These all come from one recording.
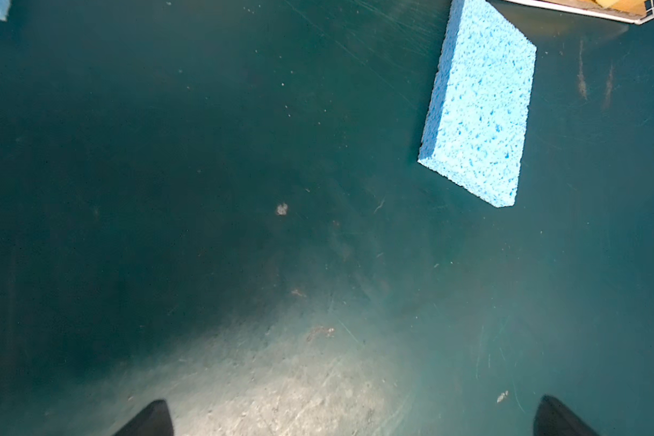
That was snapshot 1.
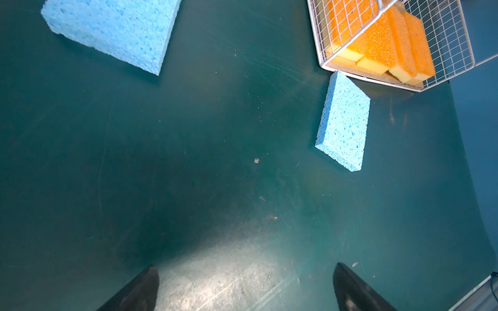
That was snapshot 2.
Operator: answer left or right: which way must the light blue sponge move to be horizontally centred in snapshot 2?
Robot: Left.
